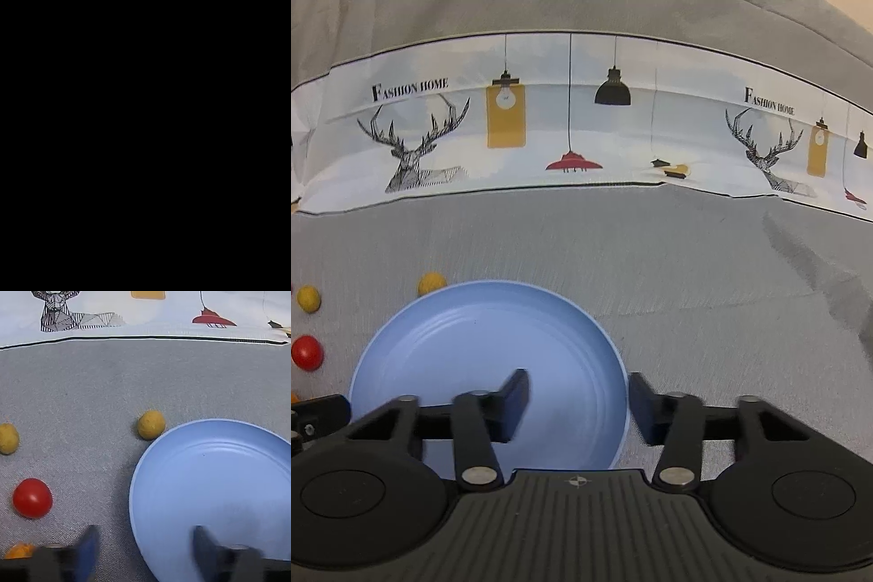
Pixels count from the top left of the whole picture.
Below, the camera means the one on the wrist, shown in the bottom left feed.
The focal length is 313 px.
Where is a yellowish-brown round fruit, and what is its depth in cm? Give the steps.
Position in the image: (151, 425)
Edges: (139, 437), (162, 414)
Apparent size = √((162 − 139)² + (437 − 414)²) = 33 px
Physical size ≈ 3.2 cm
Distance from the camera = focal length × physical size / apparent size = 313 × 3.2 / 33 = 30.4 cm
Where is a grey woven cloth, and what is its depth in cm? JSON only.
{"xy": [81, 378], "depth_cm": 34.4}
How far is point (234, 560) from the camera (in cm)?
9.5
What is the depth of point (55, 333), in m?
0.392
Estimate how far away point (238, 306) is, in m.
0.517
